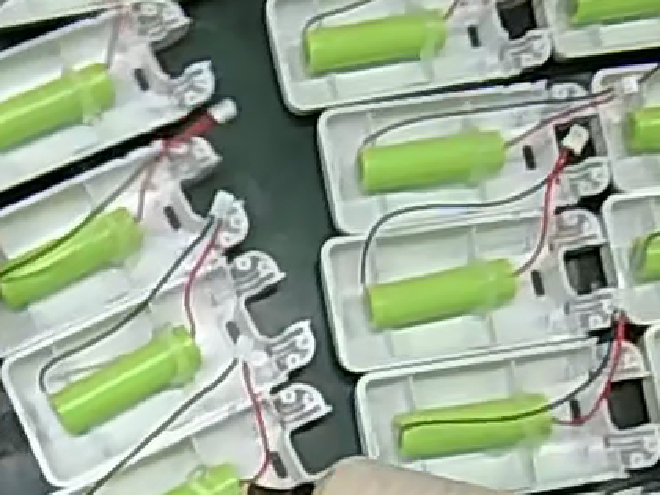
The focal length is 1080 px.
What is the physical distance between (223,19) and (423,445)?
0.163m

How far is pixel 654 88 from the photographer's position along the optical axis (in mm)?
395

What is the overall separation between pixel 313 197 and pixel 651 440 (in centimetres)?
13.6

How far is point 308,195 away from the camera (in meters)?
0.374

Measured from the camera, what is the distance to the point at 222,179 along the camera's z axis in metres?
0.373

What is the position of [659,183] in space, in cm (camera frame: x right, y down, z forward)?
(11.1, -2.2, 38.0)

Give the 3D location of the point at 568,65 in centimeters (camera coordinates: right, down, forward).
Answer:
(8.2, -6.3, 38.7)

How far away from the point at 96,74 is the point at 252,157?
0.060 metres

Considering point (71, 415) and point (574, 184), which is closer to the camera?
point (71, 415)

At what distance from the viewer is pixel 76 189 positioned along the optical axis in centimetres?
35.1

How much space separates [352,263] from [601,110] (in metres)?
0.104

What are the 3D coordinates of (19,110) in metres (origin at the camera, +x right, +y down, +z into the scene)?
(-0.103, -0.046, 0.353)

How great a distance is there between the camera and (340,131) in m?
0.370

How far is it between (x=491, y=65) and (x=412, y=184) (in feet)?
0.180

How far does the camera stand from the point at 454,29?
1.305 ft

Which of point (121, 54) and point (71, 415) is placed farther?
point (121, 54)

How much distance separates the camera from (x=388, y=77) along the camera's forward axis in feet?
1.255

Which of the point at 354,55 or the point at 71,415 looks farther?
the point at 354,55

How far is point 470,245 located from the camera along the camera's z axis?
36.7cm

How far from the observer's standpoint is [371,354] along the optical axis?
361 millimetres

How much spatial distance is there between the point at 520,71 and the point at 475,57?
0.75 inches
